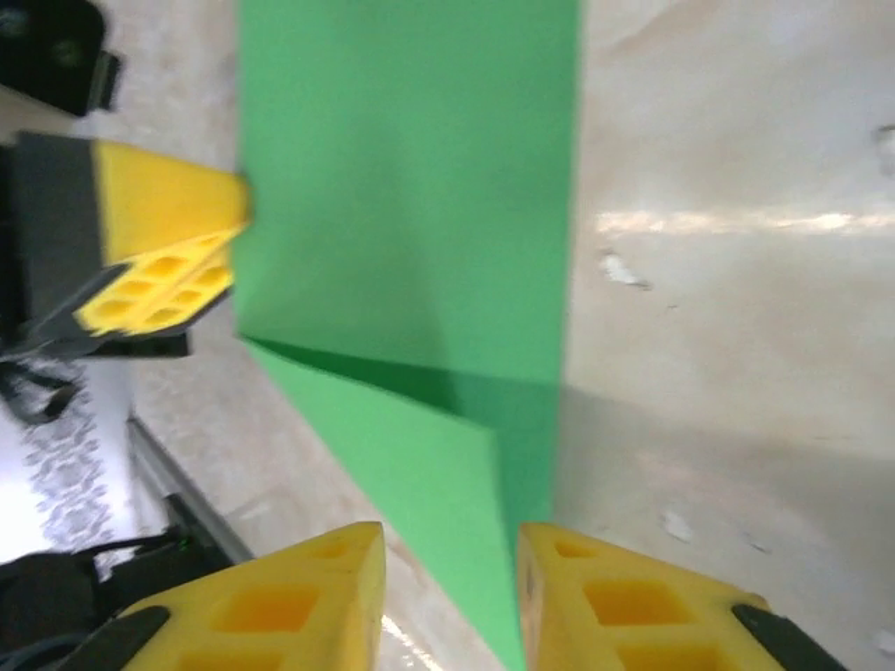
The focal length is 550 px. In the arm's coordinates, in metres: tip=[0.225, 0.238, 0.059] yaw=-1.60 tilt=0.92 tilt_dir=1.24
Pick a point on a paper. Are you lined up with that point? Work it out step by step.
Paper: pixel (406, 208)
Where the gripper would land if lowered straight down: (623, 468)
Error right in the picture ≈ -0.069 m
Error up in the picture ≈ 0.058 m
Picture right, in the arm's axes = (cos(yaw), sin(yaw)) = (cos(-1.60), sin(-1.60)) = (-0.029, -1.000)
Picture up, in the arm's axes = (-sin(yaw), cos(yaw)) = (1.000, -0.029)
Move = error right × picture right + error up × picture up = -0.069 × (-0.029, -1.000) + 0.058 × (1.000, -0.029) = (0.060, 0.067) m
Goal = tip + move = (0.225, 0.238) + (0.060, 0.067) = (0.285, 0.305) m
Length of the move = √(0.060² + 0.067²) = 0.090 m
Lined up (within 0.02 m)? 0.090 ≥ 0.02, so no
